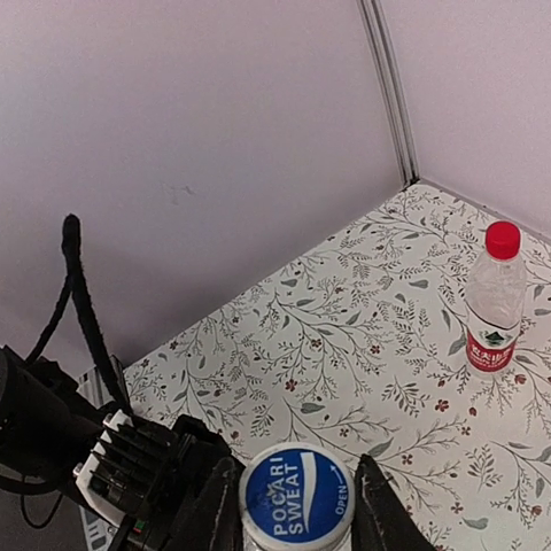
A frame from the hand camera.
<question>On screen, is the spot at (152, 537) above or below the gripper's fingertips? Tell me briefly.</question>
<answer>The spot at (152, 537) appears below the gripper's fingertips in the picture.</answer>
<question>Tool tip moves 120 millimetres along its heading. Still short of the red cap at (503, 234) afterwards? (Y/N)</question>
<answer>Y</answer>
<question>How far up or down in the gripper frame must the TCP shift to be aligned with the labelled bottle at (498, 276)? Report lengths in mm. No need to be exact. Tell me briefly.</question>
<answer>The gripper should go 50 millimetres down.</answer>
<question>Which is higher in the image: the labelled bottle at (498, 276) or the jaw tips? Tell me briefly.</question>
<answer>The labelled bottle at (498, 276) is higher in the image.</answer>
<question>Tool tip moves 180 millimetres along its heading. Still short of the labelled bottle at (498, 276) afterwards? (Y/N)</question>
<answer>Y</answer>
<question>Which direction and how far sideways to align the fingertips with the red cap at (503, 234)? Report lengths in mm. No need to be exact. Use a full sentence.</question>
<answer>Centering the tool tip on the red cap at (503, 234) calls for a sideways translation of 177 millimetres right.</answer>
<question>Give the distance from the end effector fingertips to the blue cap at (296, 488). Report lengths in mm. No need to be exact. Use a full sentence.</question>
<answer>The blue cap at (296, 488) is located 16 millimetres from the end effector's fingertips.</answer>
